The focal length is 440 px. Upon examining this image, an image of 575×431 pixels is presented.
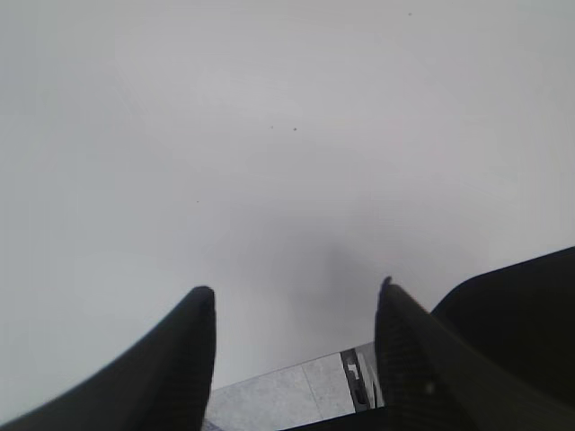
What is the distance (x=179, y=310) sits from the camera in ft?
0.336

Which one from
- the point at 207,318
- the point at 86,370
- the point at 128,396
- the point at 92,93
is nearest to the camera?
the point at 128,396

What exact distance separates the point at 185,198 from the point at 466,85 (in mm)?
196

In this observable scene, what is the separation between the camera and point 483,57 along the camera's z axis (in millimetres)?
281

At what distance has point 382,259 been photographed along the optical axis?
11.81 inches

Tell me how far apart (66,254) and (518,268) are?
0.997 ft

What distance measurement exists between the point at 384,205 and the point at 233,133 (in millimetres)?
111

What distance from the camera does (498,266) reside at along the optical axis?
0.300m

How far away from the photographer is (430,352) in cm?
8.5

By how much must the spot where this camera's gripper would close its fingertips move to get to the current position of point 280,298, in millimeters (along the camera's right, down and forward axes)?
(-7, 35, 183)

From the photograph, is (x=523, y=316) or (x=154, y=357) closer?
(x=154, y=357)

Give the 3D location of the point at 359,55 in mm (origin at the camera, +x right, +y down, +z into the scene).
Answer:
(46, -92, 281)

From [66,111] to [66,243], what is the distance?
88 mm

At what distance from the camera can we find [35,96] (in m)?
0.287

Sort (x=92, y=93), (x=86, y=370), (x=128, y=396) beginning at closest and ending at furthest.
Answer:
(x=128, y=396)
(x=92, y=93)
(x=86, y=370)

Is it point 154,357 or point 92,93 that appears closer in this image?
point 154,357

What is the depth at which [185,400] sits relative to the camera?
0.300 feet

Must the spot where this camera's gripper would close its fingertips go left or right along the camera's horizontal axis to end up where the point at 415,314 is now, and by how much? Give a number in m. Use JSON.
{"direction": "right", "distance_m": 0.027}

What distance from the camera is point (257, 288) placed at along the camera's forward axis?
30.3 cm

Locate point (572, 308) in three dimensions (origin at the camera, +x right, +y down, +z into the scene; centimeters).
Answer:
(19.2, 7.2, 30.0)

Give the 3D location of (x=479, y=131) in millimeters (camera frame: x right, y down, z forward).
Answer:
(124, -45, 288)

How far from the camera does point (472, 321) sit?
301 mm

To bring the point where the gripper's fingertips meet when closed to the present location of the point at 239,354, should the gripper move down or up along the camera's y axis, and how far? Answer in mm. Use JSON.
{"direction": "down", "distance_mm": 75}

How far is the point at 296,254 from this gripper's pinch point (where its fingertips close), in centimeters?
17.9

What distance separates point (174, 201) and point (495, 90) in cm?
22.0

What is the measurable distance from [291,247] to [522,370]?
0.181m

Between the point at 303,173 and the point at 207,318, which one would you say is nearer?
the point at 207,318
